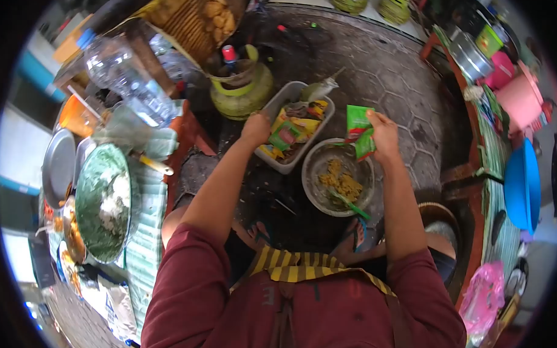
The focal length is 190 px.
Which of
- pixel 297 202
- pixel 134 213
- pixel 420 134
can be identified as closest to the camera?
pixel 134 213

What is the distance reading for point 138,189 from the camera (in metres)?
0.338

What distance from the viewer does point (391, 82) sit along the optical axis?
0.813 metres

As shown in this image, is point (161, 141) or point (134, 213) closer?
point (134, 213)

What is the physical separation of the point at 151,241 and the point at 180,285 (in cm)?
27.8

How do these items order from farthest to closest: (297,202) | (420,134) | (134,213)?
(420,134)
(297,202)
(134,213)

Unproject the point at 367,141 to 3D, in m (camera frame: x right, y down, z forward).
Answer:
(0.185, -0.069, 0.353)

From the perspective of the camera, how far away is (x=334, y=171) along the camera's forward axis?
70.6 centimetres

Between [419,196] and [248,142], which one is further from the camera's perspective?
[419,196]

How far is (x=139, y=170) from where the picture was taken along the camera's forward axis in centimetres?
38.0

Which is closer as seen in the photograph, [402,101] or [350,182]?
[350,182]

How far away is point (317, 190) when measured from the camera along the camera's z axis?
70.3 centimetres

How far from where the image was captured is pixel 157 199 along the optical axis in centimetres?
37.8

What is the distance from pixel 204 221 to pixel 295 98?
1.801 ft

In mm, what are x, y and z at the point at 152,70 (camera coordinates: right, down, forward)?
(-315, -255, 330)

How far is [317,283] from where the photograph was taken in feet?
0.813

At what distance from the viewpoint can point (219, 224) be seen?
289mm

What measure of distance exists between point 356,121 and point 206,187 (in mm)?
334

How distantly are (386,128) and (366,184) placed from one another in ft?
1.231

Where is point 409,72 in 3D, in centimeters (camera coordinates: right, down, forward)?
(81.4, -64.0, 81.7)

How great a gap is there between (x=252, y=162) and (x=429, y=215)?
0.806 meters

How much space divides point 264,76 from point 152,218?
57.7 cm

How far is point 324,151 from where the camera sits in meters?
0.709
